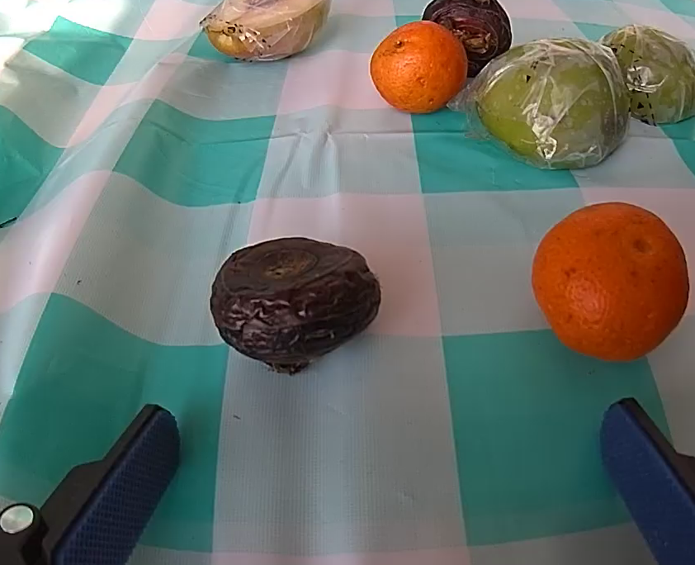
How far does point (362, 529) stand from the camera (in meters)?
0.101

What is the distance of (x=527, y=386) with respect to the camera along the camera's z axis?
11.9 centimetres

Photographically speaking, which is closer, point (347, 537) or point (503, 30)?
point (347, 537)

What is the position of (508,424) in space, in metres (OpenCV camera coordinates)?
(0.038, 0.034, 0.114)

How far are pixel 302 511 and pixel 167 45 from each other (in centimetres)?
27.5

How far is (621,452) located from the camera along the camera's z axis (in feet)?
0.310

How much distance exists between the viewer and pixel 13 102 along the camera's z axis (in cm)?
19.5

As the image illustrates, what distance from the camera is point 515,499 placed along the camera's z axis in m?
0.102

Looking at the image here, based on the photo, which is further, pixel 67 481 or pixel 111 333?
pixel 111 333

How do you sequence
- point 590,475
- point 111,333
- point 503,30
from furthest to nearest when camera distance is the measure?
1. point 503,30
2. point 111,333
3. point 590,475

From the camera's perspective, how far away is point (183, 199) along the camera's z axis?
0.173 meters

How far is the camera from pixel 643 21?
27.6 centimetres

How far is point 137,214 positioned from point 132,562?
107 mm

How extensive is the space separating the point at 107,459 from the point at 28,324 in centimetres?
5.1

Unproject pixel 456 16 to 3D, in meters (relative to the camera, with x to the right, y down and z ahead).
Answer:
(0.045, -0.112, 0.191)

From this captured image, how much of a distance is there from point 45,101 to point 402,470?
0.238m

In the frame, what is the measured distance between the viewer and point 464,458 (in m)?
0.110

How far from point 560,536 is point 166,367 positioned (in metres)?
0.106

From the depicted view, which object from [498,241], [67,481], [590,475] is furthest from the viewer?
[498,241]

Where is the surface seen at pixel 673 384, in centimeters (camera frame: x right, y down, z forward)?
(8.6, 2.8, 11.4)

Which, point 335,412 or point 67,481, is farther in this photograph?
point 335,412

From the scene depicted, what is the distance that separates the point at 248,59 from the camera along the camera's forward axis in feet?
0.761
